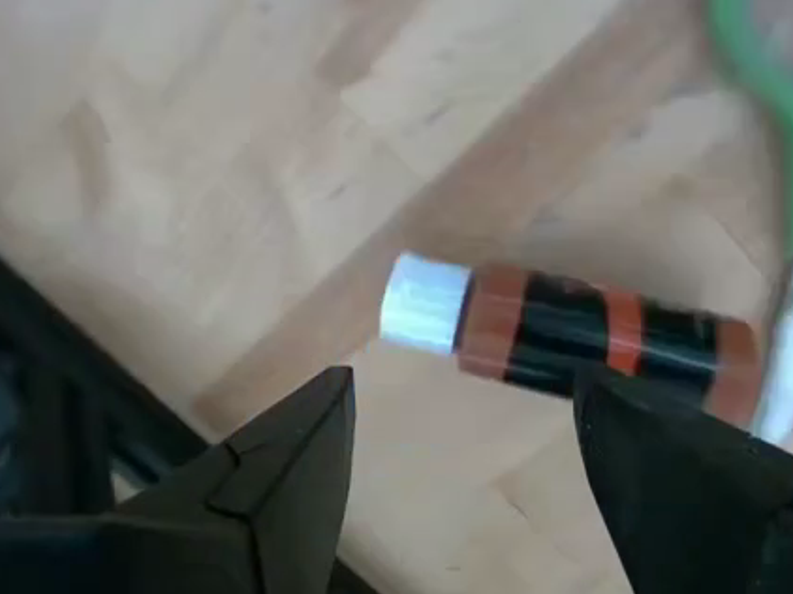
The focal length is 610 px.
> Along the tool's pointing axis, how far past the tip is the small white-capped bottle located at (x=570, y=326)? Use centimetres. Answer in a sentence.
Only counting the approach direction, the small white-capped bottle located at (x=570, y=326) is forward of the fingertip plane by 5.9 cm.
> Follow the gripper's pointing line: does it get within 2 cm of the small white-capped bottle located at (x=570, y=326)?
No
